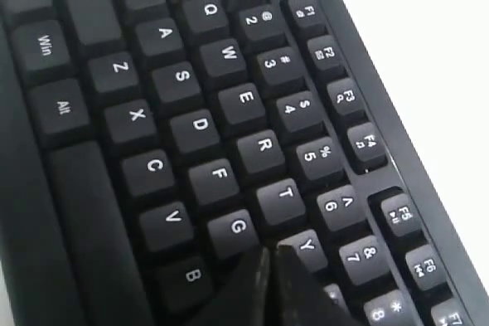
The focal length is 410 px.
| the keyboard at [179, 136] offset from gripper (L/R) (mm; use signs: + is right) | -30 |
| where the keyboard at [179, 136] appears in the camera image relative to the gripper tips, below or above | above |
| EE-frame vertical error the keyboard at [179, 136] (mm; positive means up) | 40 |
